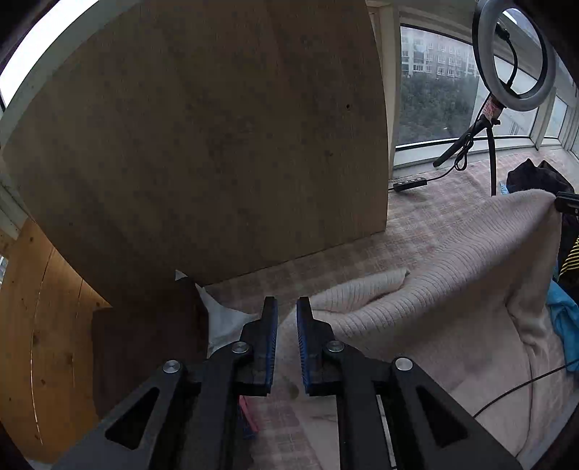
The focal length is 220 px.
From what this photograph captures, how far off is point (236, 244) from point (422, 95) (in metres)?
0.439

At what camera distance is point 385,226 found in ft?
1.044

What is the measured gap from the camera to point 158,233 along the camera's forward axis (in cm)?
25.0

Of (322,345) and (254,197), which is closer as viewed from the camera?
(322,345)

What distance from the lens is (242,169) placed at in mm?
221

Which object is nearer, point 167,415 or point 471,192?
point 167,415

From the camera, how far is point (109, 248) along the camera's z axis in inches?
9.63

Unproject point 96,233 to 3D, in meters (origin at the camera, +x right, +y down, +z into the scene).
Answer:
(-0.260, -0.017, 0.223)

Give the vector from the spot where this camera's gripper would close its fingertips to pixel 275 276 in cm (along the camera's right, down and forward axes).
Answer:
(-1.5, 1.0, 19.7)

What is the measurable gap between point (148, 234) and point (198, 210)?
7.8 cm

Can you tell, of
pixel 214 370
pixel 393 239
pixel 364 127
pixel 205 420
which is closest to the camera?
pixel 205 420

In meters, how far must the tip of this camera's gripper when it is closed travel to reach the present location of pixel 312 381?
0.068

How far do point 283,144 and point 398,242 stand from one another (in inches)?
8.88

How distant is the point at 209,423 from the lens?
4.2cm

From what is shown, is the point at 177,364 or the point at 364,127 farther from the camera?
the point at 364,127

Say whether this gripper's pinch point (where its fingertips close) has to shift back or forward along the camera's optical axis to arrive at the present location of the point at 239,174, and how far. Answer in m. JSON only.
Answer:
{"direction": "forward", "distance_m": 0.093}

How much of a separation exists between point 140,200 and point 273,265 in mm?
210

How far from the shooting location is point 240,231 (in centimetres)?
27.5

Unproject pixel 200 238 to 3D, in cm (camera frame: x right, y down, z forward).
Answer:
(-10.9, -1.0, 26.9)

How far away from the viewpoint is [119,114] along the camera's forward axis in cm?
14.3

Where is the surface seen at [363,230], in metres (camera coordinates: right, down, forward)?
(0.113, -0.023, 0.314)

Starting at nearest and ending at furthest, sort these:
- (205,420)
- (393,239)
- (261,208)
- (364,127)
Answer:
(205,420) → (364,127) → (261,208) → (393,239)

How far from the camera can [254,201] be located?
250 mm

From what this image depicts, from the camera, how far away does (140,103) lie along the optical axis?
14.5cm

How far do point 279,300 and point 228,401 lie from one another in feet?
0.840

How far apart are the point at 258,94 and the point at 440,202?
355mm

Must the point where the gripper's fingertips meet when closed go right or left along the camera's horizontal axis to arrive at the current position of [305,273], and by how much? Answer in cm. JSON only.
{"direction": "right", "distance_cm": 2.9}
